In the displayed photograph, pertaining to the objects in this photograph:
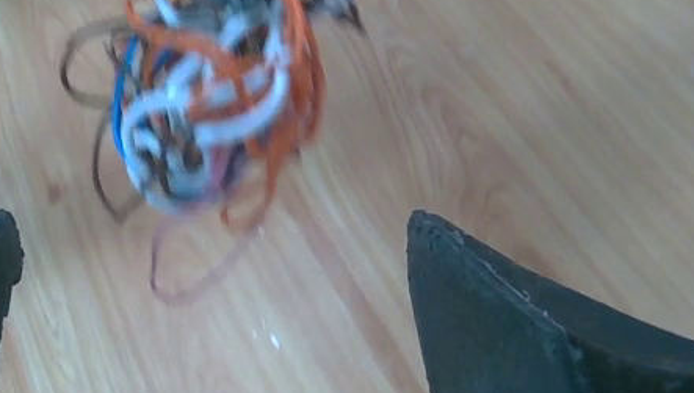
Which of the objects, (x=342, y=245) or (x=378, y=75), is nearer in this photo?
(x=342, y=245)

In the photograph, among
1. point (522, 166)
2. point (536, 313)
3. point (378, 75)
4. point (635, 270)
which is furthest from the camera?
point (378, 75)

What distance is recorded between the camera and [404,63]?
1.479 feet

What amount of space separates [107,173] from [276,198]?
12.9 cm

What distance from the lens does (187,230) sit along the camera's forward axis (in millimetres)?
440

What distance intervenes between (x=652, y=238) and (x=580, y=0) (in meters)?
0.15

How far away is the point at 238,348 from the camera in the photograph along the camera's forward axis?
0.41 metres

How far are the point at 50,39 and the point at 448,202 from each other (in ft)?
1.11

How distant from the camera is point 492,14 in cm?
45.1

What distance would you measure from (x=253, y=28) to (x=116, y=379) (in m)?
0.34

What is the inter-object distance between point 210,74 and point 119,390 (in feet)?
1.10

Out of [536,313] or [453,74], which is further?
[453,74]

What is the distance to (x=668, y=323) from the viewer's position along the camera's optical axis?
0.38m

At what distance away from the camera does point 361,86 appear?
0.45m

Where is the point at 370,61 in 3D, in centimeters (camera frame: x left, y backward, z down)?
(-1.5, -45.6, -9.1)

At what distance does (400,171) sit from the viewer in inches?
16.90

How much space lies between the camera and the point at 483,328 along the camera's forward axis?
0.346ft

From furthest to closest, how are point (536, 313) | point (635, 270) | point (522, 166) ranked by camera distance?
point (522, 166), point (635, 270), point (536, 313)

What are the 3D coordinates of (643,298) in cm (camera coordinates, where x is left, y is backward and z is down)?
(-15.2, -38.7, 5.2)

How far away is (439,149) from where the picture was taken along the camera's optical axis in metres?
0.43

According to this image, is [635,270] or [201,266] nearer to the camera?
[635,270]

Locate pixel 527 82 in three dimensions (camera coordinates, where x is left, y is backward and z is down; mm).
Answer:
(-109, -433, -71)

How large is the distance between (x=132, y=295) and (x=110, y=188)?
3.14 inches
